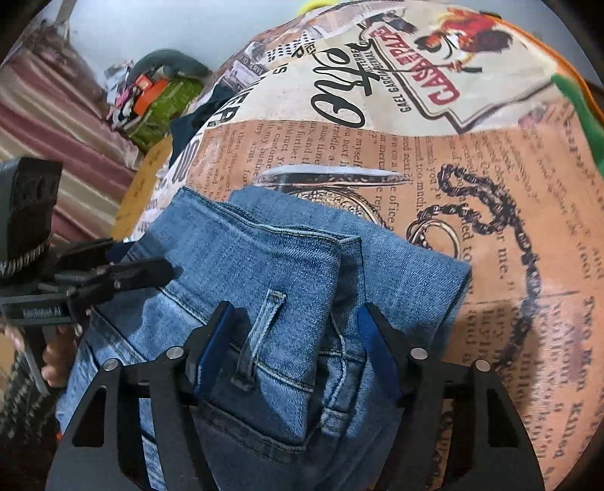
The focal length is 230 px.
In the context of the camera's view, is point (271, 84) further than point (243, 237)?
Yes

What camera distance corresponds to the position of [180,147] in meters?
0.45

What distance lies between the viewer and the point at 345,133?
197 millimetres

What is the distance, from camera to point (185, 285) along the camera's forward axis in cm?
13.5

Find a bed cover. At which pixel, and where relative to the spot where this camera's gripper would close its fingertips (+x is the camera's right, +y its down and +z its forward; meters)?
[491, 188], offset (0.133, -0.079, -0.016)

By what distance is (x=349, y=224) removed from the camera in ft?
0.44

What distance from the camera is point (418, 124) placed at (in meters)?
0.18

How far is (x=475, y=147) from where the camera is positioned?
0.446ft

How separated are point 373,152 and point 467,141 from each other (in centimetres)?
9.1

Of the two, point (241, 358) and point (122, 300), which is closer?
point (241, 358)

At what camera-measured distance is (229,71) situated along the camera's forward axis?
485 millimetres

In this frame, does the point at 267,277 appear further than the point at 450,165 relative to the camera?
No

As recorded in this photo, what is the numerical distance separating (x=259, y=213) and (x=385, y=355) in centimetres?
12.1

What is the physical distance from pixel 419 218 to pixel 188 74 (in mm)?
1779

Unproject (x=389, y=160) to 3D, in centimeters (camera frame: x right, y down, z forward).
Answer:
(8.1, -7.8, 17.9)

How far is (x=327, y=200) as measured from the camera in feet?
0.58

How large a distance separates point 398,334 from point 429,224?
0.09 m

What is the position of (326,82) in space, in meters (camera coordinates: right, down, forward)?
(0.037, -0.199, 0.223)
